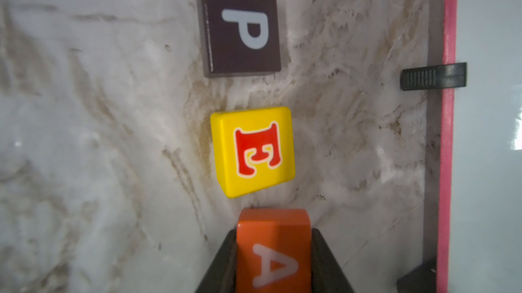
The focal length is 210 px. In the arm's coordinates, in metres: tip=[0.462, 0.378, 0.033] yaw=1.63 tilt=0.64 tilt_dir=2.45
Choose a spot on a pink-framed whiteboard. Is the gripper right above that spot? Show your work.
Pink-framed whiteboard: pixel (514, 161)
Going straight down, the gripper lands at: (275, 241)
Error right in the picture ≈ 0.128 m
Error up in the picture ≈ 0.030 m
Picture right, in the arm's axes = (cos(yaw), sin(yaw)) = (cos(1.63), sin(1.63)) = (-0.059, 0.998)
Picture up, in the arm's axes = (-sin(yaw), cos(yaw)) = (-0.998, -0.059)
Move = error right × picture right + error up × picture up = 0.128 × (-0.059, 0.998) + 0.030 × (-0.998, -0.059) = (-0.037, 0.126) m
Target = tip + move = (0.462, 0.378) + (-0.037, 0.126) = (0.425, 0.504) m
Length of the move = √((-0.037)² + 0.126²) = 0.131 m
Lined up (within 0.02 m)? 0.131 ≥ 0.02, so no
